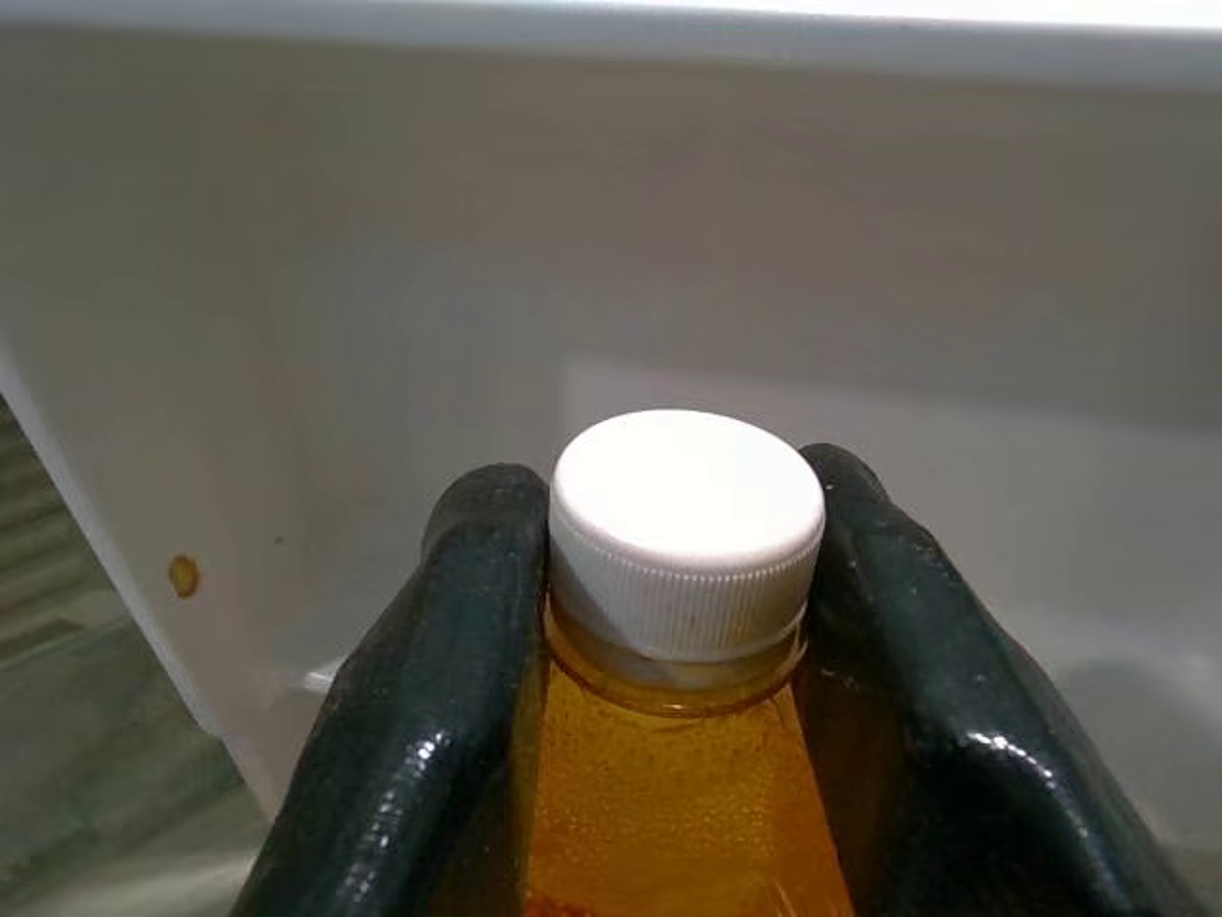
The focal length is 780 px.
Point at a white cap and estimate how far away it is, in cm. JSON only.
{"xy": [684, 511], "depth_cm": 7.2}
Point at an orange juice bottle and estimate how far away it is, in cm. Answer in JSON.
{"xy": [676, 797], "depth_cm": 8.0}
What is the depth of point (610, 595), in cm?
7.0
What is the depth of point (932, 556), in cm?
7.0
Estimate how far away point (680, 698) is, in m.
0.074
